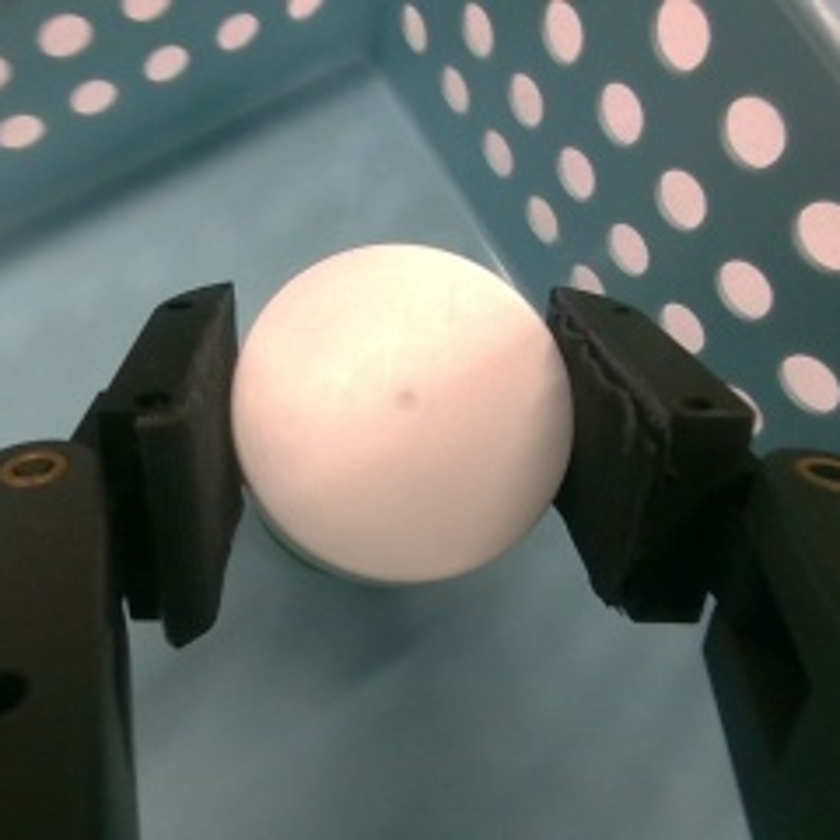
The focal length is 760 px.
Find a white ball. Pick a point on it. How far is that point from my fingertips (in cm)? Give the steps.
Where the fingertips would meet: at (373, 386), depth ≈ 10.8 cm
White ball: at (404, 411), depth ≈ 8.0 cm
Ahead = object depth - fingertip depth = 8.0 - 10.8 = -2.8 cm
Right of the fingertips ≈ 0.2 cm
Down from the fingertips ≈ 0.4 cm
Straight-line distance = sqrt(ahead^2 + right^2 + down^2) = sqrt((-2.8)^2 + 0.2^2 + 0.4^2) = 2.8 cm
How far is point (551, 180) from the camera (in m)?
0.129
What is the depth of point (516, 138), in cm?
13.2
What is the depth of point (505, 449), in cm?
8.2
